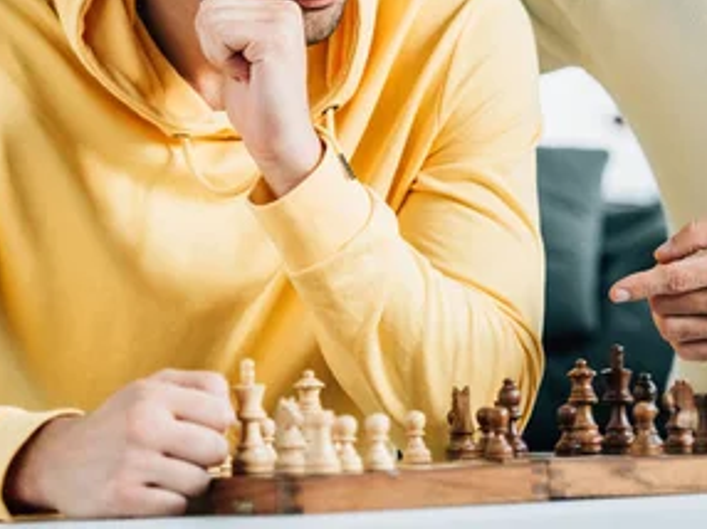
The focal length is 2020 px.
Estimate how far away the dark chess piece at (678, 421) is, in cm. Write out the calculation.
Edges: (682, 380), (680, 454)
Physical span: about 5.5 cm
Apparent span = sqrt((682 - 680)^2 + (454 - 380)^2) = 74 px
Distance = focal length * physical span / apparent span = 2020 * 5.5 / 74 = 150.1 cm
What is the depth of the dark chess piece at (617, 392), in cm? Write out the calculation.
Edges: (618, 344), (617, 454)
Physical span: about 8.5 cm
Apparent span = sqrt((618 - 617)^2 + (454 - 344)^2) = 110 px
Distance = focal length * physical span / apparent span = 2020 * 8.5 / 110 = 156.1 cm
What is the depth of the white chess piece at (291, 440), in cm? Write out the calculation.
Edges: (286, 397), (292, 474)
Physical span: about 5.0 cm
Apparent span = sqrt((292 - 286)^2 + (474 - 397)^2) = 77 px
Distance = focal length * physical span / apparent span = 2020 * 5.0 / 77 = 131.2 cm
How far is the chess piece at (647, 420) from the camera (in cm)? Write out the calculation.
Edges: (647, 374), (646, 456)
Physical span: about 6.0 cm
Apparent span = sqrt((647 - 646)^2 + (456 - 374)^2) = 82 px
Distance = focal length * physical span / apparent span = 2020 * 6.0 / 82 = 147.8 cm
